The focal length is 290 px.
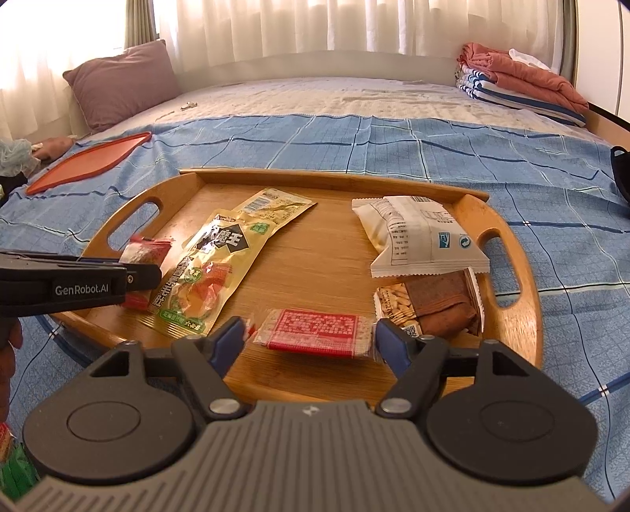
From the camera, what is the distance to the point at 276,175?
0.323m

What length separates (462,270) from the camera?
0.188m

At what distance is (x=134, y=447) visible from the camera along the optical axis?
38mm

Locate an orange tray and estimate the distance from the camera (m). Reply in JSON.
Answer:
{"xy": [91, 162], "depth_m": 0.558}

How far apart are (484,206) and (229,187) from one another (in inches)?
10.94

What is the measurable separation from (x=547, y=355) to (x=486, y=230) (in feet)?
0.392

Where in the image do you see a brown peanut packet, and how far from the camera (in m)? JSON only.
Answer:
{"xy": [433, 303], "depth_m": 0.169}

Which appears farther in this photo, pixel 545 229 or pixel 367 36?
pixel 367 36

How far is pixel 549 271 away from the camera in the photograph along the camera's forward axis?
20.5 cm

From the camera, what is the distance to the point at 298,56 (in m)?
1.250

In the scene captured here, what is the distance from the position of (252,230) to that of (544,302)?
0.253 meters

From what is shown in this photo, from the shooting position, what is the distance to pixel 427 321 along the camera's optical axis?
16.2 cm

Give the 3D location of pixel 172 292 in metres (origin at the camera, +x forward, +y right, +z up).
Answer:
(0.201, -0.104, -0.030)

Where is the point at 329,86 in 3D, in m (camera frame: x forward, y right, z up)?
(1.024, 0.069, 0.645)

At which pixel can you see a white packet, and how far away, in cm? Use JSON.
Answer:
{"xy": [421, 236], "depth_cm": 19.8}

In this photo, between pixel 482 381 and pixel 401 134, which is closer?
pixel 482 381

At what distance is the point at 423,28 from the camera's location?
1.006m

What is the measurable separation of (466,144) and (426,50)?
1.019 metres

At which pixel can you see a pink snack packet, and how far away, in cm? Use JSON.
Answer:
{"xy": [144, 252], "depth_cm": 21.0}

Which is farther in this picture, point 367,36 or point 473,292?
point 367,36

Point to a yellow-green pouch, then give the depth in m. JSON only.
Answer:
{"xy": [213, 276], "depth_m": 0.210}

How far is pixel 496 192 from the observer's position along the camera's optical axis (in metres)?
0.314

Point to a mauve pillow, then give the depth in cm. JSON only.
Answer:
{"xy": [122, 83], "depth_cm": 101.7}
